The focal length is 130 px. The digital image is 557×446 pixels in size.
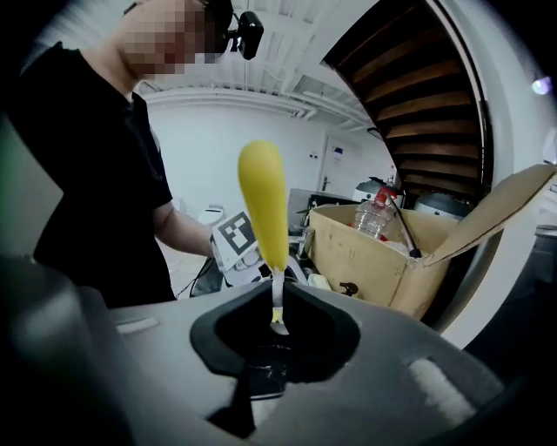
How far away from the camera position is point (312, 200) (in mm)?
961

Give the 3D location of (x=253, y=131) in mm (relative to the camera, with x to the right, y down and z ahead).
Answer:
(-464, -1596, 2170)

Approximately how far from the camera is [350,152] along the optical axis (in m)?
2.589

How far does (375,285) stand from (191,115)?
323.8 centimetres

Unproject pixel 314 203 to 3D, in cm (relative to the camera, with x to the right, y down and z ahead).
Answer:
(27.3, -10.7, 96.8)

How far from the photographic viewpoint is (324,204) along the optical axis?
3.229ft

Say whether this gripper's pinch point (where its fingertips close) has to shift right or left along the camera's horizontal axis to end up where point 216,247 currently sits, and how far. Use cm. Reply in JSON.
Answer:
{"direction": "left", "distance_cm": 8.1}

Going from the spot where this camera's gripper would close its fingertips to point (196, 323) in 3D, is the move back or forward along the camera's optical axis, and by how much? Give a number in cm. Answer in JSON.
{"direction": "back", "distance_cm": 6.2}

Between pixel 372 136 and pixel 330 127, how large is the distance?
1173mm

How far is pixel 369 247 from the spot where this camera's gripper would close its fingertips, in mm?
283

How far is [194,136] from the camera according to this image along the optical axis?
1.973m

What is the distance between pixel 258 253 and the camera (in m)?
0.202

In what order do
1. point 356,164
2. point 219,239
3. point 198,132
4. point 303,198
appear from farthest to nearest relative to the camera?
point 356,164 → point 198,132 → point 303,198 → point 219,239

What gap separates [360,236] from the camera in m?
0.305

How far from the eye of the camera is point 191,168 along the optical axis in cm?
213.5

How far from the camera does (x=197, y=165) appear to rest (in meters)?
2.149

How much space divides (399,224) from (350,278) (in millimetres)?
427

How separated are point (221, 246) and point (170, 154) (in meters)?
2.990

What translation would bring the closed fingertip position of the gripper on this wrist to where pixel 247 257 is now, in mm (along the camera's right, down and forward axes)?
(-41, 8, 87)

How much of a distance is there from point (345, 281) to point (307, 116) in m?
2.720

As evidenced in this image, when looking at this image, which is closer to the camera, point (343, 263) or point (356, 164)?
point (343, 263)

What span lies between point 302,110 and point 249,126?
3.319ft

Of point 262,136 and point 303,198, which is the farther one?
point 262,136

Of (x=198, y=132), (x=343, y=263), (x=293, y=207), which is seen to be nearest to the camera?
(x=343, y=263)

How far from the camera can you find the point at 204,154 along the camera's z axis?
2.114 m

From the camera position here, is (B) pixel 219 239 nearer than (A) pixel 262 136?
Yes

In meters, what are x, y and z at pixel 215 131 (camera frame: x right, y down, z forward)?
(-1.169, -1.583, 2.034)
